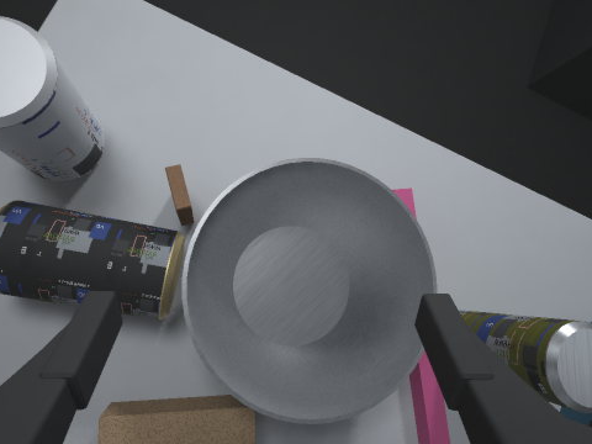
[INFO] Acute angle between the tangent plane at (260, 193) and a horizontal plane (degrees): 67
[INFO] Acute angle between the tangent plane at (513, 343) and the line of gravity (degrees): 0
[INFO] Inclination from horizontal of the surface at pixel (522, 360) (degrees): 90
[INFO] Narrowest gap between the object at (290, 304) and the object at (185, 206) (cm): 1.1
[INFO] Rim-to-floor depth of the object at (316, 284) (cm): 7.6
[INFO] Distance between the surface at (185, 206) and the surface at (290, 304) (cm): 12.7
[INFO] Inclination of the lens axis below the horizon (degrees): 75
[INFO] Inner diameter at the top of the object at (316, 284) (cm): 16.9
